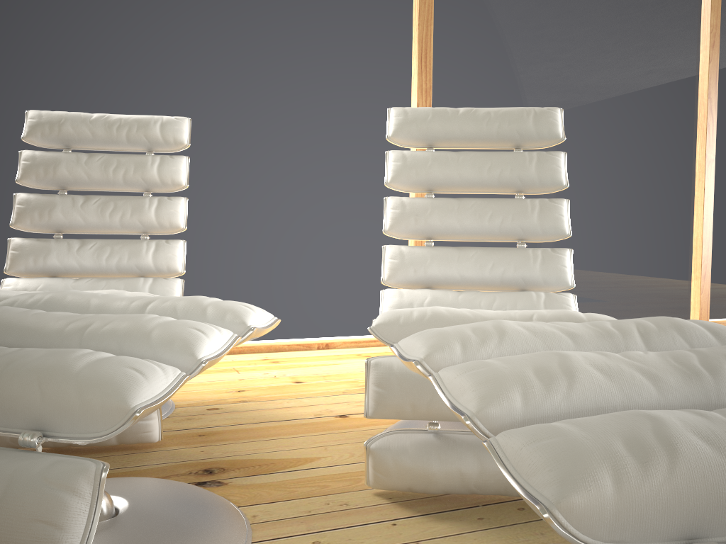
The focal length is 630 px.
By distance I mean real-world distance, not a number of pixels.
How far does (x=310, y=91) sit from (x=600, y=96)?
5.42 ft

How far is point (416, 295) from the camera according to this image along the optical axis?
1.80m

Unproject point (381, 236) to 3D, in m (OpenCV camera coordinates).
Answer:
(0.09, -0.08, 3.03)

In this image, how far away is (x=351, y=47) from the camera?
9.65ft

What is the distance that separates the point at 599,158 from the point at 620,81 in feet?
1.47

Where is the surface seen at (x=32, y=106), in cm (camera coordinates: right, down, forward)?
(-131, -58, 249)

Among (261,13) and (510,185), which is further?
(261,13)

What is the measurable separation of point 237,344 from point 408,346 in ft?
1.09

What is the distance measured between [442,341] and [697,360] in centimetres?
31

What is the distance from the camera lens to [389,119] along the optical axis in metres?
2.06

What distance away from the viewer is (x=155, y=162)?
2.20 metres

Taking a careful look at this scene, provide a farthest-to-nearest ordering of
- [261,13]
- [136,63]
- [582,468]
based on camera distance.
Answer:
[261,13], [136,63], [582,468]

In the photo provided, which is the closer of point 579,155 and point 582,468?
point 582,468

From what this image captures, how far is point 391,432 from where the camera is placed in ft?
4.32

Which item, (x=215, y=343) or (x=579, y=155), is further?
(x=579, y=155)

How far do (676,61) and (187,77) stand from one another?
2748 millimetres

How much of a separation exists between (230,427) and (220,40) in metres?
1.73

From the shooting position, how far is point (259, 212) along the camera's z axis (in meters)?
2.82

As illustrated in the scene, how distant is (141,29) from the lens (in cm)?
262

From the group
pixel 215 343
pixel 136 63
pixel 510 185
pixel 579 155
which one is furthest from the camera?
pixel 579 155

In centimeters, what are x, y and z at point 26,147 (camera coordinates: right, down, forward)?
(-133, -42, 249)

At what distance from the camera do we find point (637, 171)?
11.7 ft

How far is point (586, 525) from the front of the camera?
0.51 meters
